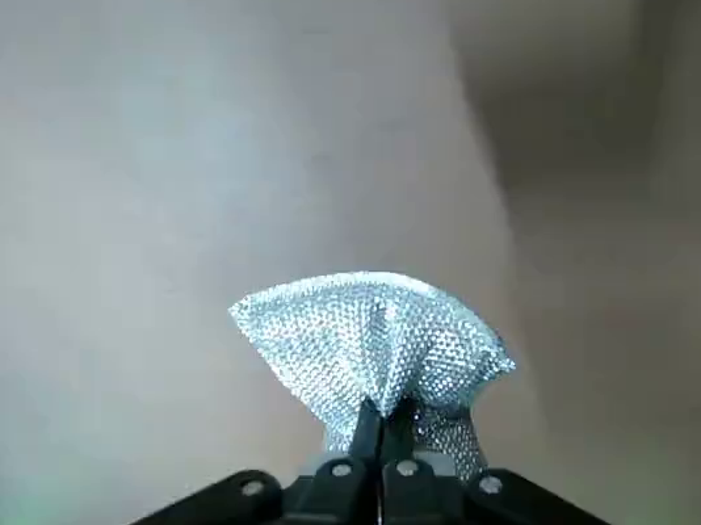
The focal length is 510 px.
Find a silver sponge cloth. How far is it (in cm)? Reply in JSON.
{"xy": [344, 339], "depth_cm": 14.7}
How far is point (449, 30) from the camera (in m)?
0.197
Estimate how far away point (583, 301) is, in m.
0.264
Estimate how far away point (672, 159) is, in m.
0.217
